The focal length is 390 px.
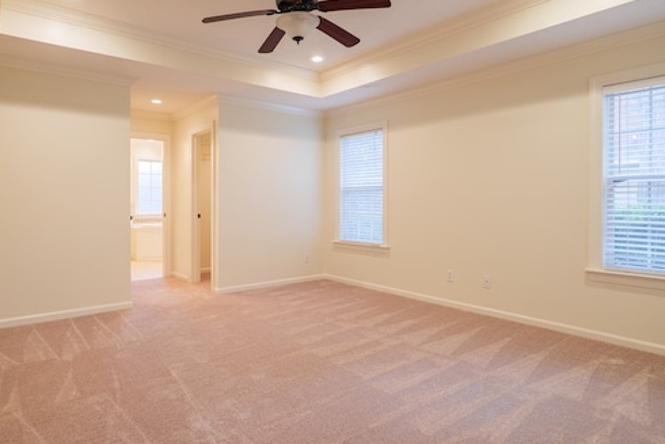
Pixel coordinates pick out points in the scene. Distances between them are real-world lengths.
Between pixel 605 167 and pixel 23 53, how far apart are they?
17.4 feet

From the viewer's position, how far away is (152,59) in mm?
3712

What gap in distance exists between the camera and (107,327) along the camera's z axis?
363 centimetres

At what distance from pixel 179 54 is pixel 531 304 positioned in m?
4.34

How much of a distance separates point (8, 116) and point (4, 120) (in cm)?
5

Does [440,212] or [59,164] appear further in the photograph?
[440,212]

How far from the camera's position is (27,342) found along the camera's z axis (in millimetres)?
3169

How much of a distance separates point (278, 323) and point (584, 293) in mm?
2784

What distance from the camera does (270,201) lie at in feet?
18.0

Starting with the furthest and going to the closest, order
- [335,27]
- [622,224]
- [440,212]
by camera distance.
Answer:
[440,212], [622,224], [335,27]

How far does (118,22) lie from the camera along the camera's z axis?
340cm

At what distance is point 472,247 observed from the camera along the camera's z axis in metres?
4.50

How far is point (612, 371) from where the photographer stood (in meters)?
3.10

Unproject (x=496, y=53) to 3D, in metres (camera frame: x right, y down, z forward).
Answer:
(1.51, -1.59, 3.80)

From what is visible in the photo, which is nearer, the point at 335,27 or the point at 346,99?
the point at 335,27

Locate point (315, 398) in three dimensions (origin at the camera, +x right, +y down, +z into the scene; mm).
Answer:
(-118, 1097, 2511)

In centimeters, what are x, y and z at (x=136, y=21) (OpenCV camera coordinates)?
(-181, -185, 339)

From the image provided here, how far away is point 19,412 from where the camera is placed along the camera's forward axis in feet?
7.10

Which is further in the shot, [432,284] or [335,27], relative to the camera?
[432,284]

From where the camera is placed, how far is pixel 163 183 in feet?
20.0

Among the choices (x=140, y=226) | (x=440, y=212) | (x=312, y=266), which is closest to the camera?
(x=440, y=212)

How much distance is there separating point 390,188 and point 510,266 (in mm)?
1727

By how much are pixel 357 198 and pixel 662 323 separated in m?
3.43
